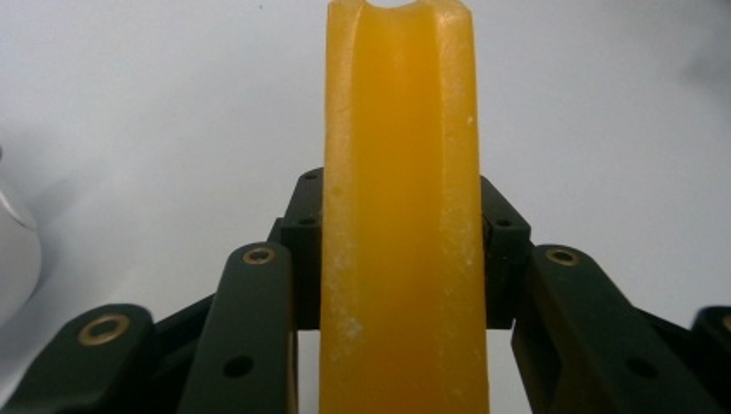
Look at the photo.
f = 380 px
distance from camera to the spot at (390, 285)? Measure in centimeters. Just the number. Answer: 6.5
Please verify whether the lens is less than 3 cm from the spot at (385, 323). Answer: No
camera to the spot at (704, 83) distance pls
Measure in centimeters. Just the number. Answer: 27.8
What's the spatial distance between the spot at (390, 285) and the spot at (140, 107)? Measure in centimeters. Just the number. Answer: 22.8
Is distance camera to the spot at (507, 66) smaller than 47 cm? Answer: Yes
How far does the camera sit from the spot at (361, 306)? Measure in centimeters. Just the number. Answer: 6.4
